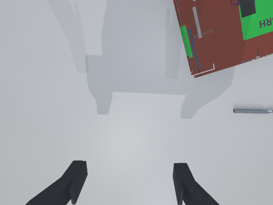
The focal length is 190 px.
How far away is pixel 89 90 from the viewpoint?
17.3cm

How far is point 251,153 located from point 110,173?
0.489 feet

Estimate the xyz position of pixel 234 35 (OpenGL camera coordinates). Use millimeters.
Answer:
(73, 50, -136)

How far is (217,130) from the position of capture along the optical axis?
0.580 ft

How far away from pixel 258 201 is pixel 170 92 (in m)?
0.165

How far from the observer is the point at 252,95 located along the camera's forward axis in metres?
0.163

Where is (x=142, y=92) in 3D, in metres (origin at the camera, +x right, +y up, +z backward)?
(0.006, 0.009, -0.170)

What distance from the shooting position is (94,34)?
0.515 feet

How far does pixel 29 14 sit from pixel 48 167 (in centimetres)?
15.2

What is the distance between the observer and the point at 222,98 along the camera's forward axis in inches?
6.55

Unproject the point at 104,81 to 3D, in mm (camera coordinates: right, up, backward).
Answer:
(-29, 19, -170)

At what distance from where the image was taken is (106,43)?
15.9 centimetres

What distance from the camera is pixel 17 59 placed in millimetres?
169

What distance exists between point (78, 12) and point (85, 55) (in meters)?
0.033

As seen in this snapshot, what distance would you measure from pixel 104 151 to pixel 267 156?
16.7 cm

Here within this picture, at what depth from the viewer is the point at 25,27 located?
160 mm

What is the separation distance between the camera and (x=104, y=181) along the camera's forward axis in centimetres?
20.7
